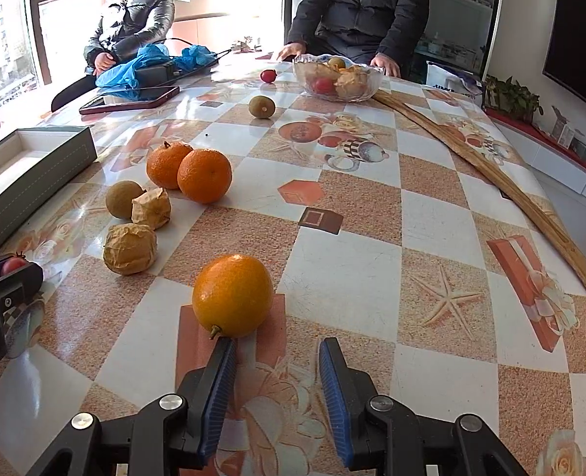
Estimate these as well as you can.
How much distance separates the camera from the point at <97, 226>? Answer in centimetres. 17.6
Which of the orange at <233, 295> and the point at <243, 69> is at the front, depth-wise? orange at <233, 295>
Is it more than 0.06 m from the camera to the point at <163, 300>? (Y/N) Y.
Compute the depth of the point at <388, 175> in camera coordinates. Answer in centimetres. 23.5
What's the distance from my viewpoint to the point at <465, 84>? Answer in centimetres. 124.9
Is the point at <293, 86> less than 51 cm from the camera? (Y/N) Y.
